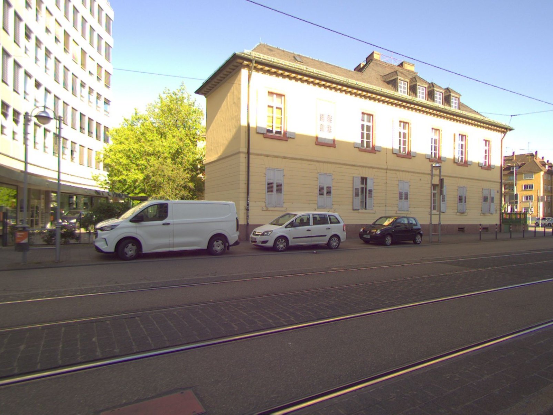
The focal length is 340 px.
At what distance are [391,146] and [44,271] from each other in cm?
2112

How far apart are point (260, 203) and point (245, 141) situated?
10.6 ft

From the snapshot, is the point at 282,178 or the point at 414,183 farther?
the point at 414,183

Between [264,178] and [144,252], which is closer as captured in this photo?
[144,252]

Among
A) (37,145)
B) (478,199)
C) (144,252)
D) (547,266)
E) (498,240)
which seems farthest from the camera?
(478,199)

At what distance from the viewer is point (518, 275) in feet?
26.0

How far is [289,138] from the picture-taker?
1911 centimetres

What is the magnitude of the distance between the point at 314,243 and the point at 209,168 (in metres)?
8.67

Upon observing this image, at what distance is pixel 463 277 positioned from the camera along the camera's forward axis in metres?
7.49

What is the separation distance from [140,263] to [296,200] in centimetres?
1099

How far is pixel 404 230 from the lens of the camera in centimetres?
1786

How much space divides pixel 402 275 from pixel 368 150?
15851 mm

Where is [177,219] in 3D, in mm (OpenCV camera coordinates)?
(-3414, 391, 11676)

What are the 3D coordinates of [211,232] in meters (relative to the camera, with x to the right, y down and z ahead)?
(-2.45, 0.91, 12.66)

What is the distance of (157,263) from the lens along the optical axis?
9.60 m

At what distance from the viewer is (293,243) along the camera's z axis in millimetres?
15615

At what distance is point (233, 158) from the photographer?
1796 cm

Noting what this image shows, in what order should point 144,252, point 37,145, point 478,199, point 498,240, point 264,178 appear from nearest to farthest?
point 144,252 → point 264,178 → point 498,240 → point 37,145 → point 478,199

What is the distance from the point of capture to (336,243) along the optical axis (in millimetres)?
15886

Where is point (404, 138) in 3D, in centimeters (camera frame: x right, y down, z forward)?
(910, -471, 2462)

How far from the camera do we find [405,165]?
2426cm

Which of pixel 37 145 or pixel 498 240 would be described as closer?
pixel 498 240

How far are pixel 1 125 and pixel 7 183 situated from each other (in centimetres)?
389
